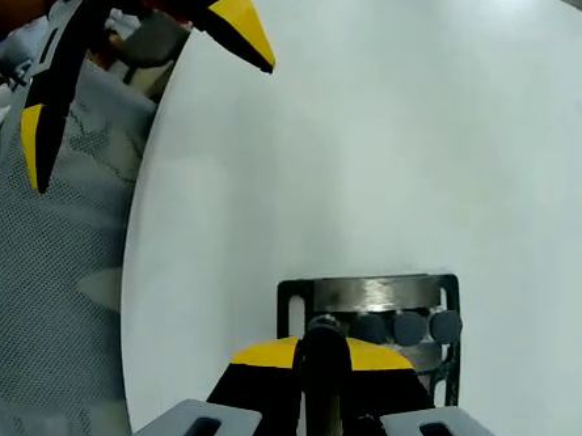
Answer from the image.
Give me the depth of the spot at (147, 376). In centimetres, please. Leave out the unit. 20.0
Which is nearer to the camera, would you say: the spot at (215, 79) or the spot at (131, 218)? spot at (131, 218)
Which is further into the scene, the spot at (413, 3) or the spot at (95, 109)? spot at (413, 3)
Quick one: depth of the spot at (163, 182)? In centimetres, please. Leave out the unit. 25.3
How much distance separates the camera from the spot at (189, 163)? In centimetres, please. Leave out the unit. 25.4
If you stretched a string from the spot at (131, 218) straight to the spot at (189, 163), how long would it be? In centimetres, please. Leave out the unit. 8.2
